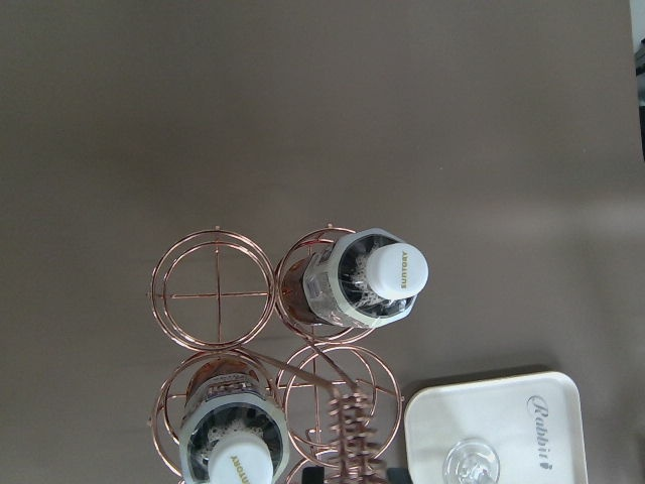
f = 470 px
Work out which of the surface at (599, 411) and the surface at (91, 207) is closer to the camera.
The surface at (91, 207)

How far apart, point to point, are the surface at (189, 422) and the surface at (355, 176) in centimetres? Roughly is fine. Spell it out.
Thirty-three centimetres

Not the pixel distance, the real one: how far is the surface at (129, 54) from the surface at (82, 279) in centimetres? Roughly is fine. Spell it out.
Twenty-four centimetres

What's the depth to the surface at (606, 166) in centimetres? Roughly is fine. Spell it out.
Fifty-eight centimetres

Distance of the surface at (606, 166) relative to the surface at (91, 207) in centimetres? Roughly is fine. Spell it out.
Sixty centimetres

